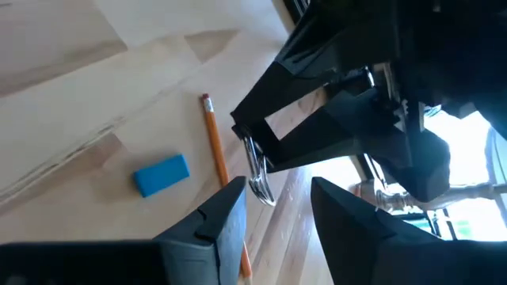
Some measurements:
Q: The blue eraser: how far in front of the fingers, along the direction the hand points?
A: About 2.6 inches along the axis.
Q: Need the left-right offset of the pencil wrt the fingertips.
A: 2.4 inches to the left to line up with the pencil.
Q: Forward distance along the gripper's pointing direction, fingertips to the pencil?
A: Still 6.1 inches.
